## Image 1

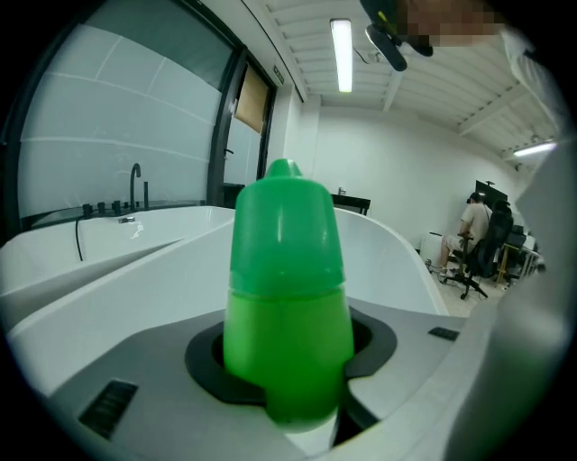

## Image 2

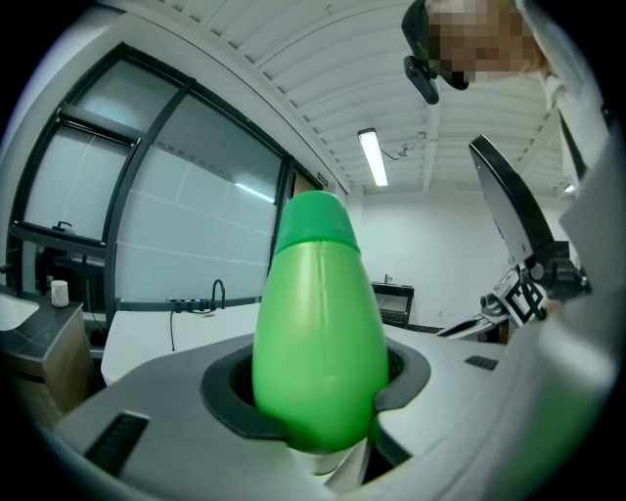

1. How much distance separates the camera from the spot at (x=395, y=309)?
In camera coordinates, the spot at (x=395, y=309) has a depth of 2.31 m.
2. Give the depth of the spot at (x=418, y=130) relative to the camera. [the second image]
The camera is separated from the spot at (x=418, y=130) by 1.35 m.
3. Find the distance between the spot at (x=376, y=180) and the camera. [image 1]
The range from the camera to the spot at (x=376, y=180) is 2.09 m.
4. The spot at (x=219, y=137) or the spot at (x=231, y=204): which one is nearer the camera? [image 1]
Between the spot at (x=219, y=137) and the spot at (x=231, y=204), the one more in the foreground is the spot at (x=219, y=137).
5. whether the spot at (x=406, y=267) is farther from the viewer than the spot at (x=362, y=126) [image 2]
Yes.
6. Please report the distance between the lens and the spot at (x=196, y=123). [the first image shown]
The z-distance from the camera to the spot at (x=196, y=123) is 0.88 m.
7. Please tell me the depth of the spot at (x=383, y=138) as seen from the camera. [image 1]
The camera is separated from the spot at (x=383, y=138) by 1.89 m.
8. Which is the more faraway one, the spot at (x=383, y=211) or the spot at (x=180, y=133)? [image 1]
Looking at the spot at (x=383, y=211) and the spot at (x=180, y=133), the one further back is the spot at (x=383, y=211).
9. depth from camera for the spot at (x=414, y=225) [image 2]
Seen from the camera, the spot at (x=414, y=225) lies at a depth of 2.42 m.
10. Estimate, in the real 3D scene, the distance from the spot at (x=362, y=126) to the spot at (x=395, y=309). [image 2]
From the spot at (x=362, y=126) to the spot at (x=395, y=309) it is 2.86 m.
